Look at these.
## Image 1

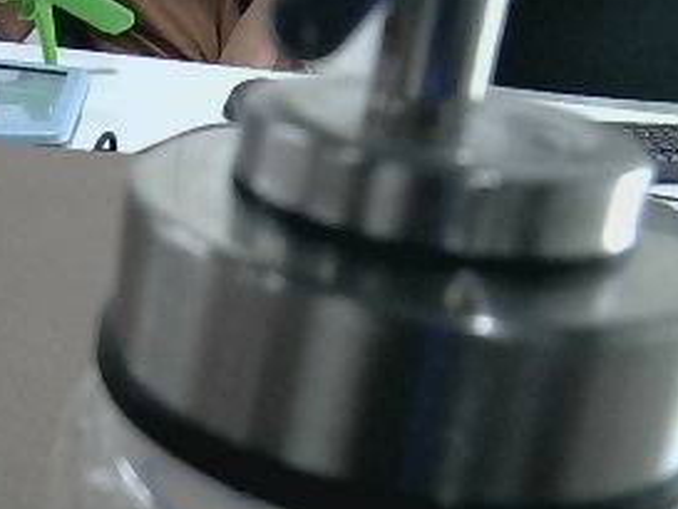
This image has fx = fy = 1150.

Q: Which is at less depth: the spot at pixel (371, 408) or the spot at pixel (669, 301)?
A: The spot at pixel (371, 408).
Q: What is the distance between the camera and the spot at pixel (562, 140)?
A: 9.9cm.
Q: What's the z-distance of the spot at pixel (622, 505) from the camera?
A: 11.5cm.
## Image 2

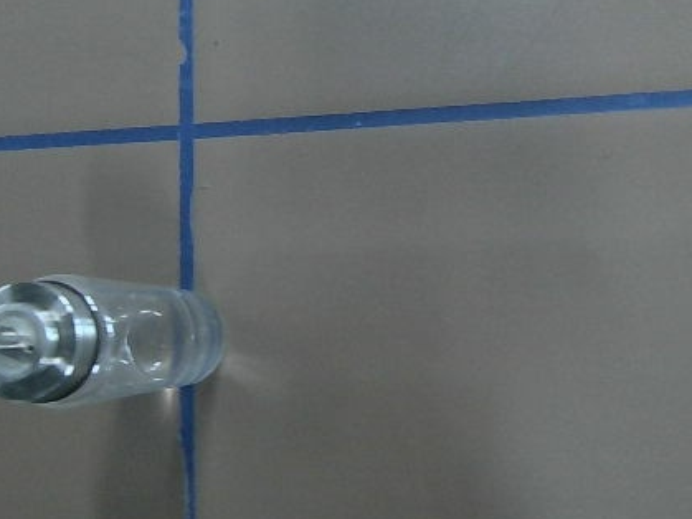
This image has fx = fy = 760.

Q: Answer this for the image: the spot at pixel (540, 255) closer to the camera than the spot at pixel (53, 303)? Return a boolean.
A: False
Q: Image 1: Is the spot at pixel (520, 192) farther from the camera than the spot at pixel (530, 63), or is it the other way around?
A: The spot at pixel (530, 63).
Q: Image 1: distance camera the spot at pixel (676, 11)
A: 79.6cm.
